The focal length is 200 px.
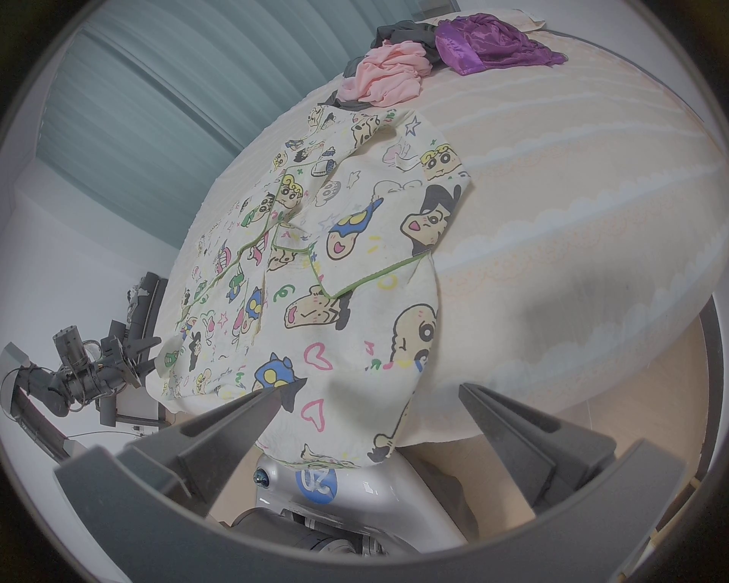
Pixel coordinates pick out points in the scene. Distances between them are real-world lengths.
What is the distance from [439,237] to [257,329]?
177mm

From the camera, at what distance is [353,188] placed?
0.587 ft

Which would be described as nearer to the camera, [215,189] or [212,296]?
[212,296]

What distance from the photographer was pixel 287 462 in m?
0.136

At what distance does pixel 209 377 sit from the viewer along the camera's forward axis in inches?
7.68

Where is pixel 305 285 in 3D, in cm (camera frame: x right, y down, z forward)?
(-4.7, -0.5, 15.6)

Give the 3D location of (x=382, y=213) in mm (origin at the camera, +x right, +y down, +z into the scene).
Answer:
(12, -52, 125)

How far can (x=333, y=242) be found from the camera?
14.6 cm

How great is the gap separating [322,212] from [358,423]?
198 millimetres

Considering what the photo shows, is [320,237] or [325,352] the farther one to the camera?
[320,237]

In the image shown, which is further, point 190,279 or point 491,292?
point 190,279

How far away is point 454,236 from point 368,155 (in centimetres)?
16.0

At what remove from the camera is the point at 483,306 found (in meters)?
0.098

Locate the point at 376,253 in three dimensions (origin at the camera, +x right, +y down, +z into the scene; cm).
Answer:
(0.8, -2.4, 12.4)

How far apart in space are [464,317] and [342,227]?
104mm

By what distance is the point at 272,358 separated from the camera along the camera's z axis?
0.147 m

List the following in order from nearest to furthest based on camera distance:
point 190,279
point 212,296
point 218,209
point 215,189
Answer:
point 212,296
point 190,279
point 218,209
point 215,189

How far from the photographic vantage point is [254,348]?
163 mm

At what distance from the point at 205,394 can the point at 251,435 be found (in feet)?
0.722

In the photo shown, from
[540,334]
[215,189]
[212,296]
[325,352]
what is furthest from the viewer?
[215,189]

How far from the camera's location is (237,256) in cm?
26.0

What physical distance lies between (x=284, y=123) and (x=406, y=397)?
983mm

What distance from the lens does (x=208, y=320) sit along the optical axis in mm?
250
